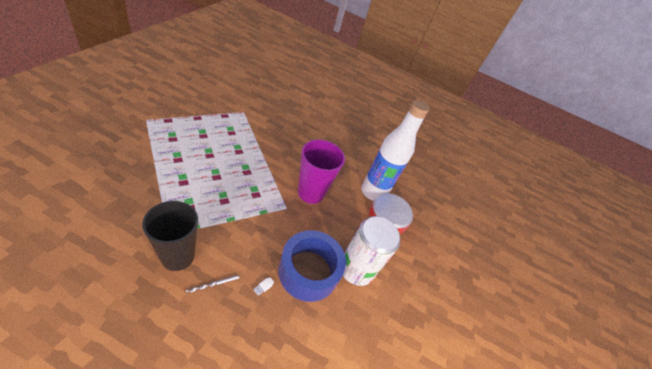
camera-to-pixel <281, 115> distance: 813 mm
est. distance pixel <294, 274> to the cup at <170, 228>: 202 mm
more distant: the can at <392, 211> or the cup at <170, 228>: The can
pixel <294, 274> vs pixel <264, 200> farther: Pixel <264, 200>
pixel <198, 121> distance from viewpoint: 729 mm
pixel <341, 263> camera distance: 528 mm
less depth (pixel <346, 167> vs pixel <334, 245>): Pixel <334, 245>
